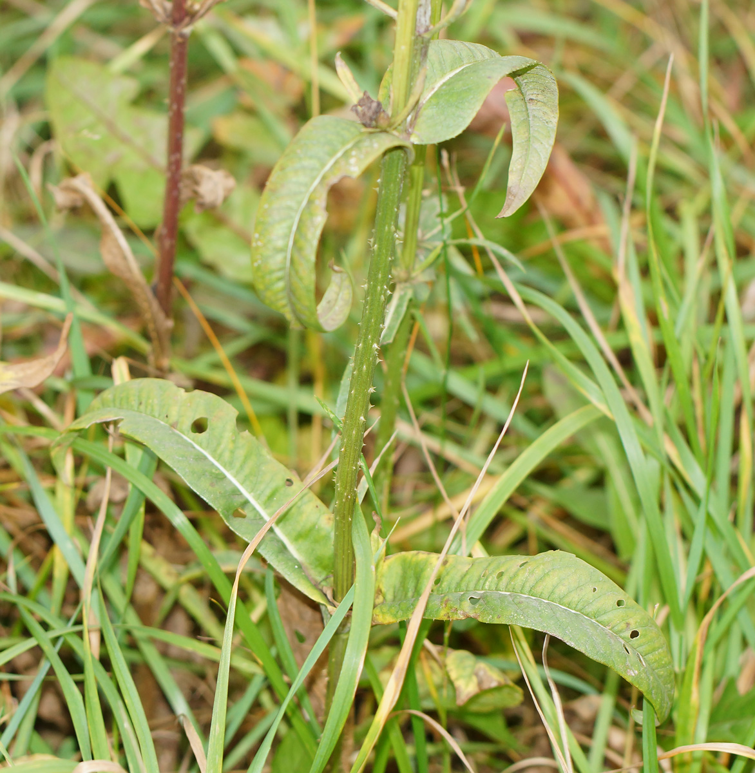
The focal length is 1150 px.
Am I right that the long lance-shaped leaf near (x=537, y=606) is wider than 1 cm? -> Yep
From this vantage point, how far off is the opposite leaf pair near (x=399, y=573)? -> 0.439 m
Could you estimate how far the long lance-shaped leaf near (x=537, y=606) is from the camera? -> 0.417 m
